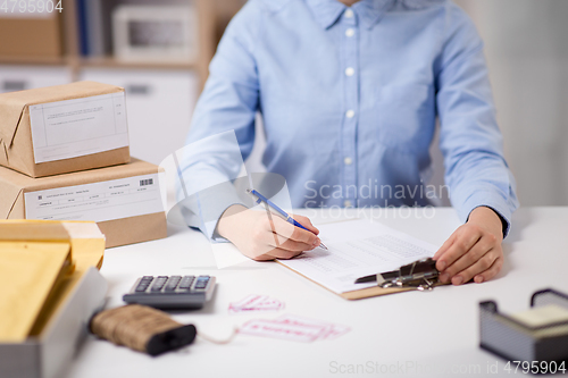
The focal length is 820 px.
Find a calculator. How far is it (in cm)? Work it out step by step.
Location: (172, 292)
Opposite edges: (123, 295), (214, 290)
Size in pixels = √((214 - 123)² + (295 - 290)²) = 91 px
Actual size ≈ 11.0 cm
Depth = focal length × actual size / size in pixels = 820 × 11.0 / 91 = 99.1 cm
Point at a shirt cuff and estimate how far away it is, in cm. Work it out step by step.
Location: (489, 203)
Opposite edges: (466, 201), (510, 216)
Size in pixels = √((510 - 466)² + (216 - 201)²) = 46 px
Actual size ≈ 7.2 cm
Depth = focal length × actual size / size in pixels = 820 × 7.2 / 46 = 128.3 cm
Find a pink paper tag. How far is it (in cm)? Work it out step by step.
Location: (293, 328)
Opposite edges: (241, 327), (348, 330)
Size in pixels = √((348 - 241)² + (330 - 327)²) = 107 px
Actual size ≈ 12.2 cm
Depth = focal length × actual size / size in pixels = 820 × 12.2 / 107 = 93.5 cm
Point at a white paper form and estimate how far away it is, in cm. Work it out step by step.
Location: (357, 254)
Opposite edges: (282, 263), (434, 245)
Size in pixels = √((434 - 282)² + (263 - 245)²) = 153 px
Actual size ≈ 21.8 cm
Depth = focal length × actual size / size in pixels = 820 × 21.8 / 153 = 116.8 cm
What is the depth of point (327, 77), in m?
1.585
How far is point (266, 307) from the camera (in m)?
1.000
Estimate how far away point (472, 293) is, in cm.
103.8
